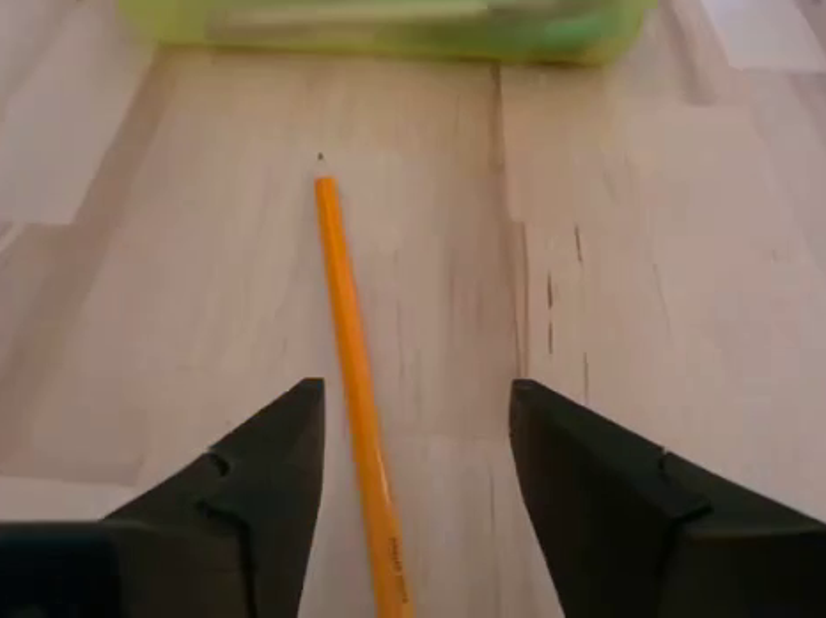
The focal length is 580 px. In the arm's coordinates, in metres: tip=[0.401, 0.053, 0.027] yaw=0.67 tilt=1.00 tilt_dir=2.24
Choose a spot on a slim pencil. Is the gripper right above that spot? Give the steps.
Slim pencil: at (353, 388)
Going straight down, the gripper lands at: (413, 470)
Offset right in the image ≈ -0.015 m
Offset up in the image ≈ 0.020 m
Image right, in the arm's axes = (cos(yaw), sin(yaw)) = (cos(0.67), sin(0.67)) = (0.784, 0.621)
Image up, in the arm's axes = (-sin(yaw), cos(yaw)) = (-0.621, 0.784)
Move = offset right × image right + offset up × image up = -0.015 × (0.784, 0.621) + 0.020 × (-0.621, 0.784) = (-0.024, 0.006) m
New position = tip + move = (0.401, 0.053) + (-0.024, 0.006) = (0.377, 0.059) m
Length of the move = √((-0.024)² + 0.006²) = 0.025 m
Lined up (within 0.02 m)? 0.025 ≥ 0.02, so no
